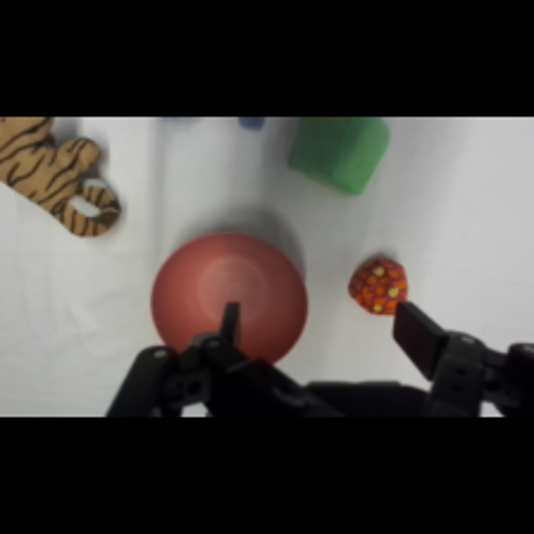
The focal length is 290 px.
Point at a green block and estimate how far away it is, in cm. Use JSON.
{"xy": [342, 153], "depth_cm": 29.4}
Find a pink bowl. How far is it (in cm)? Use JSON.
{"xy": [191, 292], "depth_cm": 36.8}
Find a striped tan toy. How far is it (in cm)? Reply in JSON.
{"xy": [48, 175], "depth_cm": 27.9}
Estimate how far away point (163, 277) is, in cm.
31.9
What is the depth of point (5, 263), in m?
0.36
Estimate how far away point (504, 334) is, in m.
0.41
